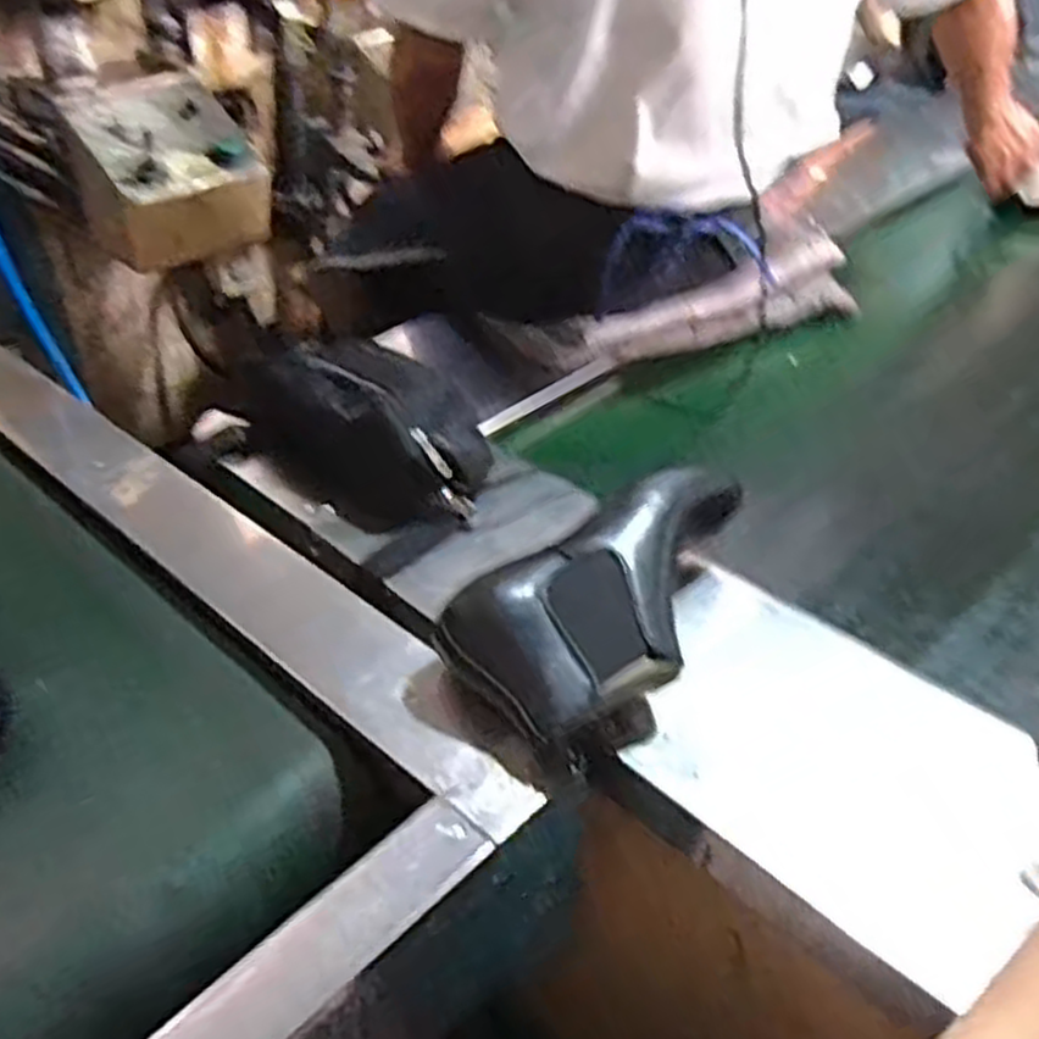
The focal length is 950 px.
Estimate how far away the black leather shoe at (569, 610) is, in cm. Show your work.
Edges: (466, 684), (743, 491)
Physical span parallel to the image plane ≈ 23.5 cm
Apparent span = √((743 − 466)² + (684 − 491)²) = 338 px
Distance = focal length × physical span ÷ apparent span = 950 × 23.5 ÷ 338 = 66.1 cm
